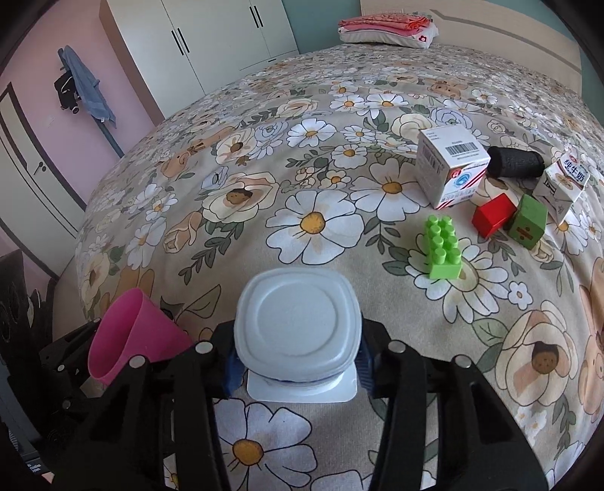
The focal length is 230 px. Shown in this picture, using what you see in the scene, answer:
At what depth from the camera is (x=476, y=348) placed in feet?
0.321

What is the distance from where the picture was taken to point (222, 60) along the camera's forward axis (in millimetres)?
1455

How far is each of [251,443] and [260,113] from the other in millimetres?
486

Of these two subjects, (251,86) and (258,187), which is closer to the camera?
(258,187)

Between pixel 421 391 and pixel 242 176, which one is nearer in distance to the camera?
pixel 421 391

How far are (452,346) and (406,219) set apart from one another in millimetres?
105

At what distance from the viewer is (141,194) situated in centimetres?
33.4

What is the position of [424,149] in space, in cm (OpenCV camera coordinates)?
(9.9, -7.8, 15.3)

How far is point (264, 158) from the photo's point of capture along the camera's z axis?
279mm

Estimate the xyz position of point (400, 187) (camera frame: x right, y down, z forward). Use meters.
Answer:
(0.092, -0.055, 0.191)

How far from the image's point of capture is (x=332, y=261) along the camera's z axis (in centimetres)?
16.3

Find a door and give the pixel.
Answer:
[34, 170]

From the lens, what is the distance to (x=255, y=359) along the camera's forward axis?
0.240 feet

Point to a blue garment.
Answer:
(89,89)

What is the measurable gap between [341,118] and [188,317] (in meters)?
0.304

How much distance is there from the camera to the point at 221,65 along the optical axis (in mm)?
1480

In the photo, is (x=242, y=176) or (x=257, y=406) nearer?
(x=257, y=406)

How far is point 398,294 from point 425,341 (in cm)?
3.6

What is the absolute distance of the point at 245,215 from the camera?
219 millimetres
